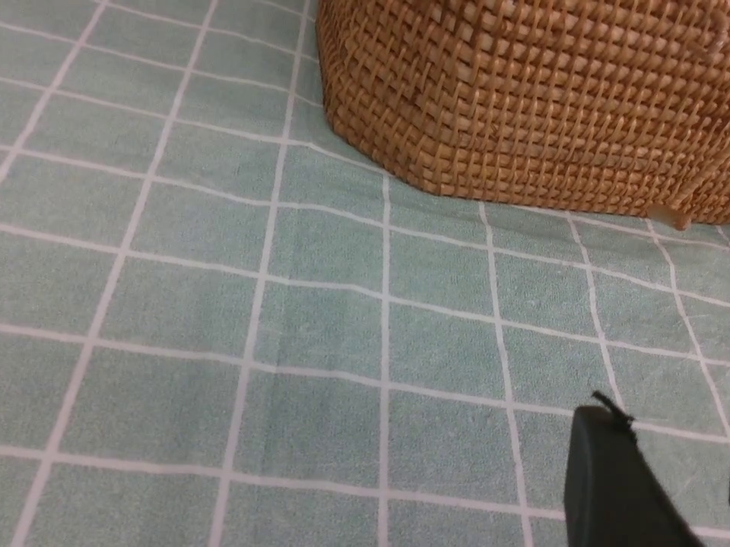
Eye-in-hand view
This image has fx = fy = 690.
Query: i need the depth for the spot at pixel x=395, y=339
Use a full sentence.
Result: Measured from the camera, the spot at pixel x=395, y=339 is 25.5 cm away.
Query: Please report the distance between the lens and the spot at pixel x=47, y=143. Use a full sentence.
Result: Relative to the camera, the spot at pixel x=47, y=143 sits at a depth of 27.8 cm.
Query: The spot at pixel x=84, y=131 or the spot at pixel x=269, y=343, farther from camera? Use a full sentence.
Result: Ranking the spot at pixel x=84, y=131 and the spot at pixel x=269, y=343 by depth, the farther comes out as the spot at pixel x=84, y=131.
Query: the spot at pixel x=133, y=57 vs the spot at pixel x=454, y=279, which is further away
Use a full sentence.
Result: Between the spot at pixel x=133, y=57 and the spot at pixel x=454, y=279, the object deeper in the scene is the spot at pixel x=133, y=57.
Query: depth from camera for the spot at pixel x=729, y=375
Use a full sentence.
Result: From the look of it, the spot at pixel x=729, y=375 is 29.0 cm from the camera.
